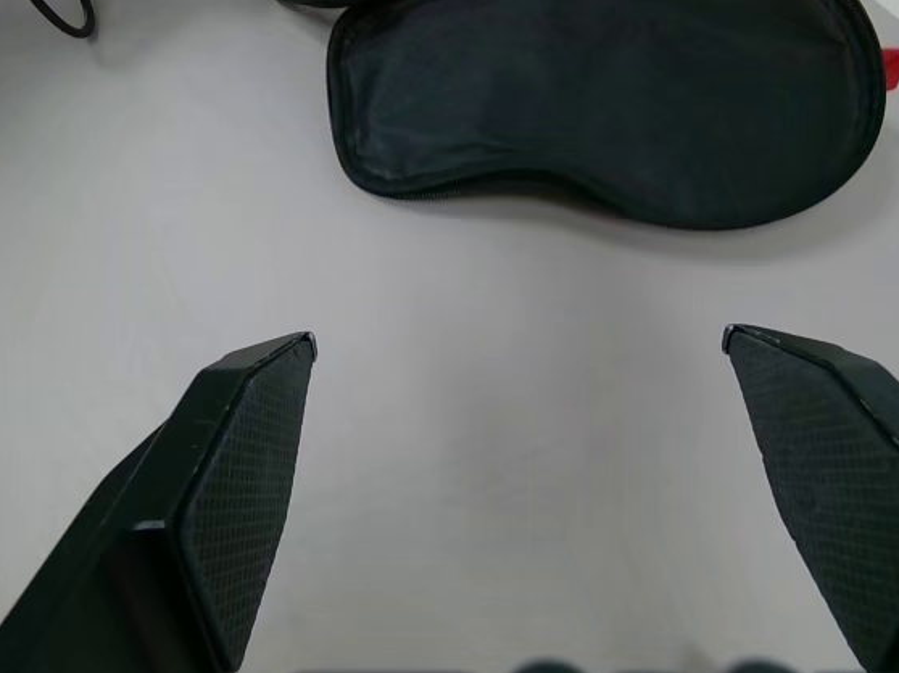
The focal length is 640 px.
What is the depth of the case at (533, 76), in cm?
31.0
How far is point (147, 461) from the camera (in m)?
0.07
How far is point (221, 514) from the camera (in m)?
0.07
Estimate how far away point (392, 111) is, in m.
0.30
